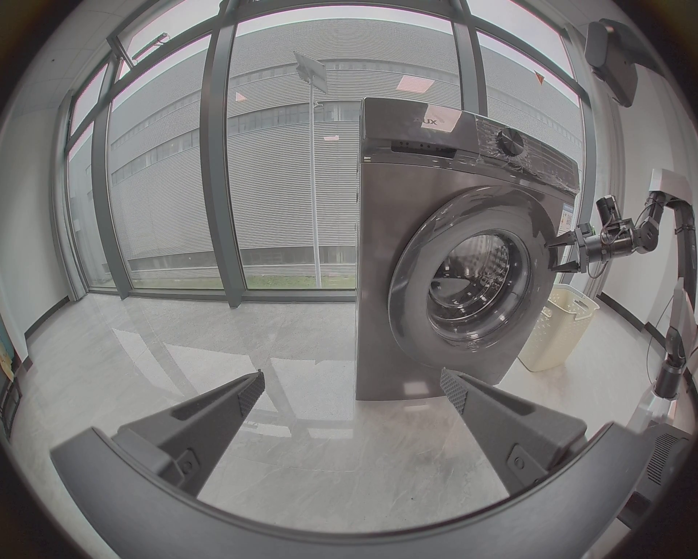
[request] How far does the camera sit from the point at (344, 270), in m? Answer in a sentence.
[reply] The camera sees the point at (344, 270) at a depth of 1.218 metres.
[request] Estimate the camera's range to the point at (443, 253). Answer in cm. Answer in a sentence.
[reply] The point at (443, 253) sits 33.4 centimetres from the camera.
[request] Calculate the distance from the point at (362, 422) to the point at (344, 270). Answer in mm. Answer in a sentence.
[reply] The straight-line distance between the point at (362, 422) and the point at (344, 270) is 867 millimetres.
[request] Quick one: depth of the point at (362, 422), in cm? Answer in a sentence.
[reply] The distance from the camera to the point at (362, 422) is 53.2 centimetres.
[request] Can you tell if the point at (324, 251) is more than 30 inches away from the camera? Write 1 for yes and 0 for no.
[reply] 1
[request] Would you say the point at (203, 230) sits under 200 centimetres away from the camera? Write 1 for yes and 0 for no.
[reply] 1
